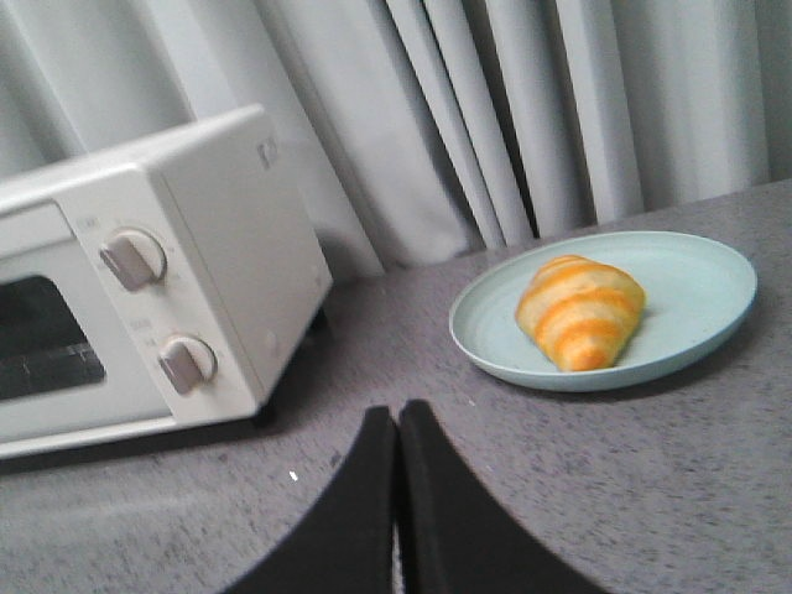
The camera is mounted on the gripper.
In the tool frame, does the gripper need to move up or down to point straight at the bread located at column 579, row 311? down
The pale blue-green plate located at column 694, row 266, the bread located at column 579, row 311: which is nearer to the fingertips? the bread
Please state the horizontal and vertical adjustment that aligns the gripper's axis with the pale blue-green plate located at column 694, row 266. 216 mm right, 72 mm down
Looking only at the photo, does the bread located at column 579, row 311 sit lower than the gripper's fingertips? no
